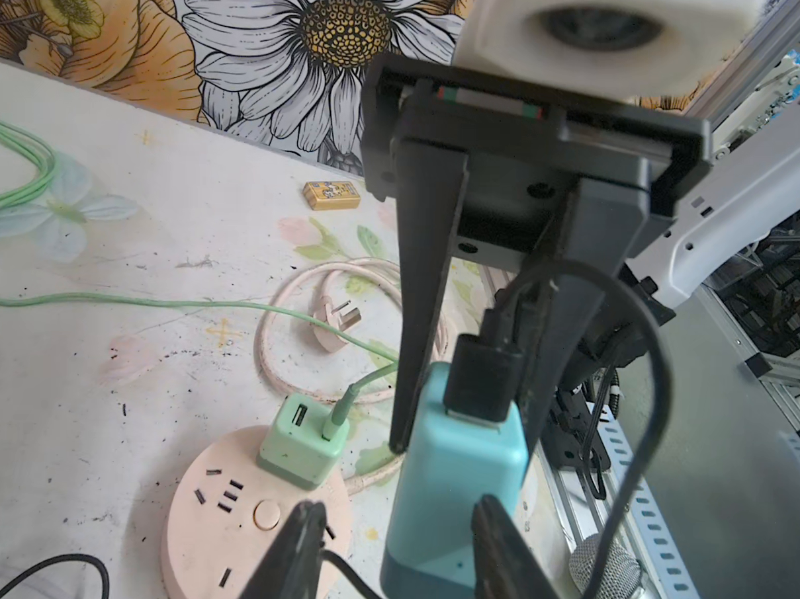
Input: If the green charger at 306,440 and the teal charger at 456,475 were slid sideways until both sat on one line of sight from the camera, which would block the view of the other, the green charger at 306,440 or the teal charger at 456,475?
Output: The teal charger.
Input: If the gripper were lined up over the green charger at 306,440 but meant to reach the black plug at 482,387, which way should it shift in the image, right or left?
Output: Right.
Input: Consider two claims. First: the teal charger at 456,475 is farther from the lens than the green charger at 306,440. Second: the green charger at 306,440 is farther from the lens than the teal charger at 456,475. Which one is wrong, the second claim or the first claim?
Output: The first claim.
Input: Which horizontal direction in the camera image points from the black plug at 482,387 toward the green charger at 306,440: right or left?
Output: Left.
